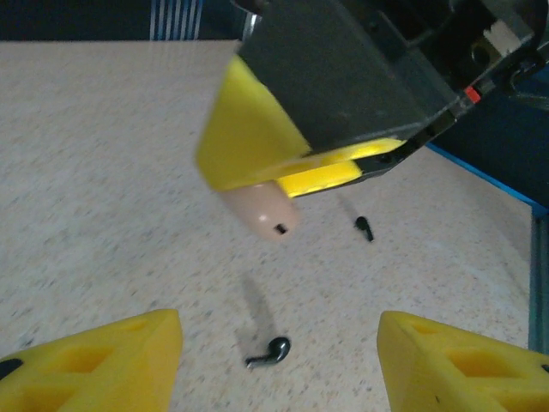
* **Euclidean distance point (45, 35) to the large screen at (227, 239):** Not in this picture.
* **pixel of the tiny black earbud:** (270, 352)
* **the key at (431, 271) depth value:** Can't see any key.
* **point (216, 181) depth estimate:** 0.11 meters.
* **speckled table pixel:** (86, 172)
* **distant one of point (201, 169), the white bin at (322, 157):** Not in view.
